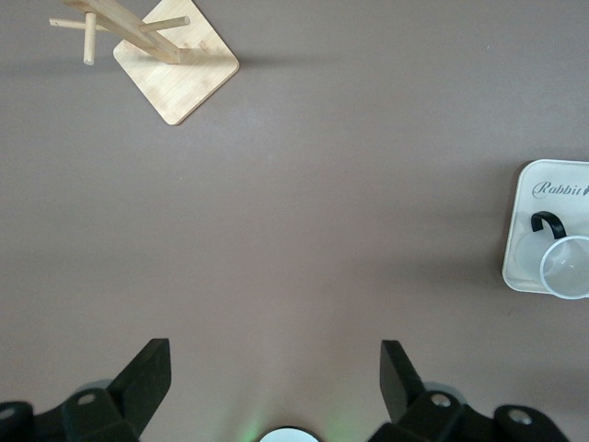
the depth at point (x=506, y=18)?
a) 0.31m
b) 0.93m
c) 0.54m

c

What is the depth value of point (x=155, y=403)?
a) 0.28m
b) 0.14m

b

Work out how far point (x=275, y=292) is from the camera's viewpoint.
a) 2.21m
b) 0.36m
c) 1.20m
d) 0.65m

d

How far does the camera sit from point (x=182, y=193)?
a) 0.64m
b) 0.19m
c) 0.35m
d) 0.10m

a

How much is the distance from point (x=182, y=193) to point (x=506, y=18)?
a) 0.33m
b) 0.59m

b

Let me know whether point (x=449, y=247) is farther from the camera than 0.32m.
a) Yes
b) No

a

